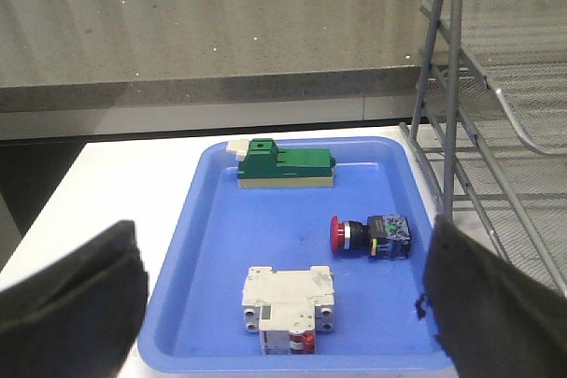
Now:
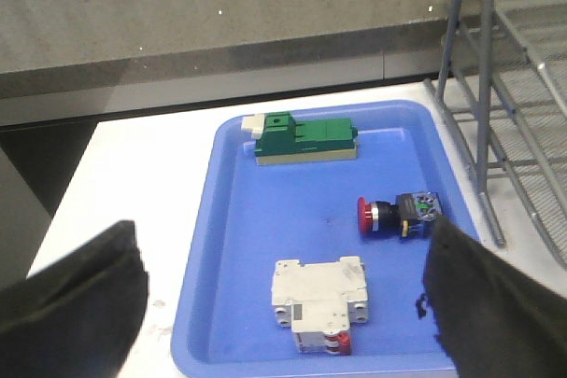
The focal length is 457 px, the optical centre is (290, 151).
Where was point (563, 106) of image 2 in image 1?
[517, 129]
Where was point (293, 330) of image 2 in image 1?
[260, 329]
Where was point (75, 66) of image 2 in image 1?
[72, 86]
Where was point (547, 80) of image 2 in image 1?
[504, 105]
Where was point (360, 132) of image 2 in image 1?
[337, 163]
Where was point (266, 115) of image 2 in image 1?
[251, 140]
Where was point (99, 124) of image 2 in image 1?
[87, 145]
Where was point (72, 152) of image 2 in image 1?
[56, 171]
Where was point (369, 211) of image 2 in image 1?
[341, 229]
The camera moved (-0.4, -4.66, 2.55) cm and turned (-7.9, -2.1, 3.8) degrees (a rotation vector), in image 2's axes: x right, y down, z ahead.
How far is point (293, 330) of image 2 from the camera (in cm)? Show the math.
In image 1: (260, 329)
Lens distortion: small
Without the rotation = (260, 329) rotated by (7.9, 2.1, -3.8) degrees = (287, 261)
Disparity in y = 261 - 330 = -69 px
Pixels from centre = 261 - 151 = 110 px
Depth = (focal length × move down - pixels from centre × move ahead) / disparity = (457 × (-4.66) - 110 × 2.55) / (-69) = (-2129.62 - 280.5) / (-69) = -2410.12 / (-69) = 34.9 cm
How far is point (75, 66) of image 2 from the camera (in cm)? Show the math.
In image 1: (72, 86)
Lens distortion: small
Without the rotation = (72, 86) rotated by (7.9, 2.1, -3.8) degrees = (81, 36)
Disparity in y = 36 - 66 = -30 px
Pixels from centre = 36 - 151 = -115 px
Depth = (focal length × move down - pixels from centre × move ahead) / disparity = (457 × (-4.66) - (-115) × 2.55) / (-30) = (-2129.62 - (-293.25)) / (-30) = -1836.37 / (-30) = 61.2 cm
